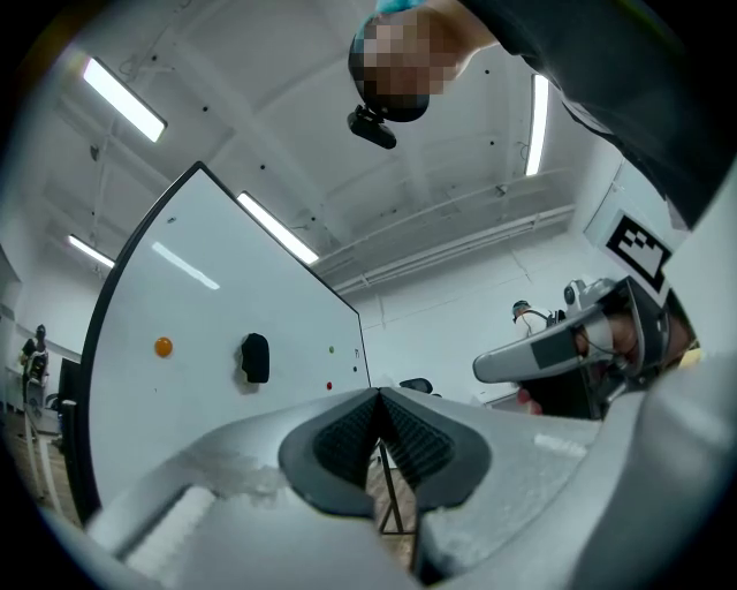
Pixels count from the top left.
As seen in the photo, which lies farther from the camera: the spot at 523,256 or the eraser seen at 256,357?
The spot at 523,256
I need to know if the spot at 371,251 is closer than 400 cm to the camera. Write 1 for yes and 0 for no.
1
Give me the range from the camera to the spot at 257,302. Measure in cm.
Around 43.1 cm
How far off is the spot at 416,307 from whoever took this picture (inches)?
Around 108.6 in
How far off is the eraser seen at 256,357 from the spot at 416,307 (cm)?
Around 261.4 cm
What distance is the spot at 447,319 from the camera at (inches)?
Around 98.1 in
